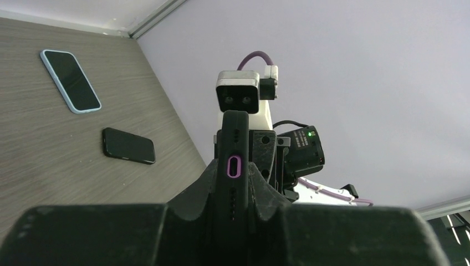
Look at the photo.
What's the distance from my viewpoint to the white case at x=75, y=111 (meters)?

0.52 m

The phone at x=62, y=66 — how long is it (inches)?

6 in

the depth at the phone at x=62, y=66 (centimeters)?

54 cm

